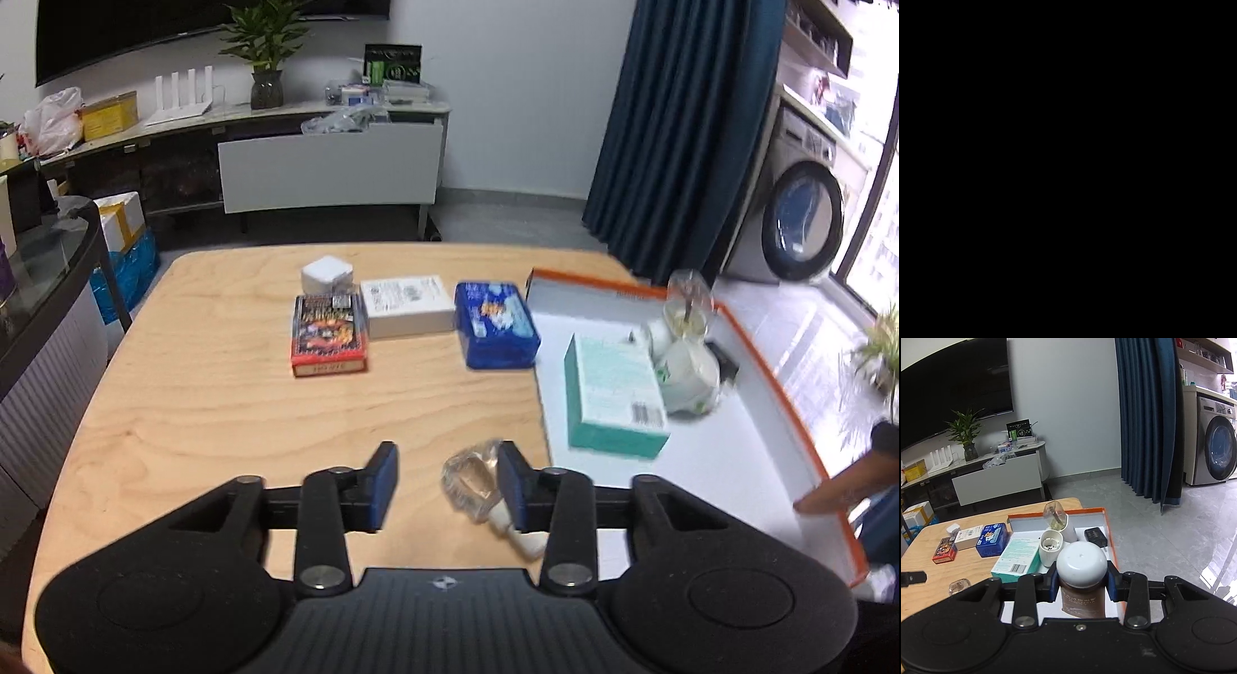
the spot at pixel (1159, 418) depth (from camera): 102.9 centimetres
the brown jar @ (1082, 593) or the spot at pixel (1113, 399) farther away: the spot at pixel (1113, 399)
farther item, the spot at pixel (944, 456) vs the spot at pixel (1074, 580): the spot at pixel (944, 456)
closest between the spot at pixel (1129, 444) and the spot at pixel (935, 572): the spot at pixel (935, 572)
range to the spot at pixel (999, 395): 128.1 centimetres
